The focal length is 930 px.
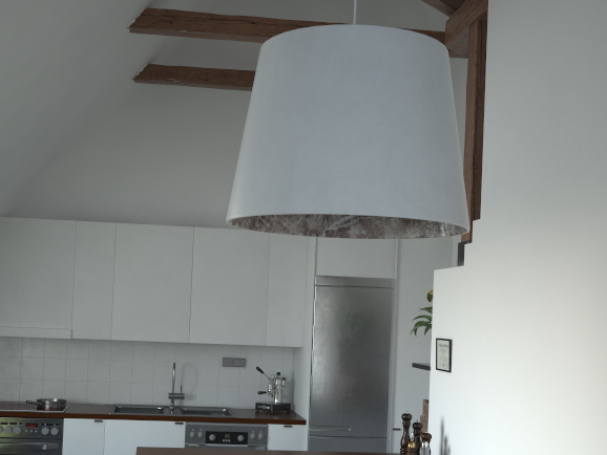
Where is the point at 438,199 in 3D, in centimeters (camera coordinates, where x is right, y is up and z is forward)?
(35, 7, 245)

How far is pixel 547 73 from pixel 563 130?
33 centimetres

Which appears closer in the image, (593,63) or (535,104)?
(593,63)

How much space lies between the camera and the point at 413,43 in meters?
2.52

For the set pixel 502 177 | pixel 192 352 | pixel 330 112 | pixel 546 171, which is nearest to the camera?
pixel 330 112

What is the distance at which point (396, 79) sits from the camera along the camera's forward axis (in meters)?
2.46

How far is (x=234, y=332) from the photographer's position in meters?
7.21

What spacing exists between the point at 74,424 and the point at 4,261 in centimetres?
136

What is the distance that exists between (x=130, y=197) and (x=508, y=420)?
14.2 ft

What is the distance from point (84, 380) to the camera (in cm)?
745

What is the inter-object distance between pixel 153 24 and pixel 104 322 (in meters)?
2.35

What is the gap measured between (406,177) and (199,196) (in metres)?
5.44

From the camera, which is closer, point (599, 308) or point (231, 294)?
point (599, 308)

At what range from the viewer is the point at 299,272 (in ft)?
24.1

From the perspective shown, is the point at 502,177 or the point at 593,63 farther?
the point at 502,177

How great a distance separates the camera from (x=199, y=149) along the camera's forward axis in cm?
777

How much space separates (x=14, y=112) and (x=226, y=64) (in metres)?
2.79

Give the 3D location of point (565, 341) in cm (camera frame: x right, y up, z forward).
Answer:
(103, -45, 369)

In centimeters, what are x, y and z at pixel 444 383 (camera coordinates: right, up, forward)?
(78, -86, 515)

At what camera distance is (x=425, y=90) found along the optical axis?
2509mm

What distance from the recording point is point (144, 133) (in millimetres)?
7710

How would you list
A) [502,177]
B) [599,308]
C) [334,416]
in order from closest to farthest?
[599,308]
[502,177]
[334,416]

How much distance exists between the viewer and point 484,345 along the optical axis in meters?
4.57
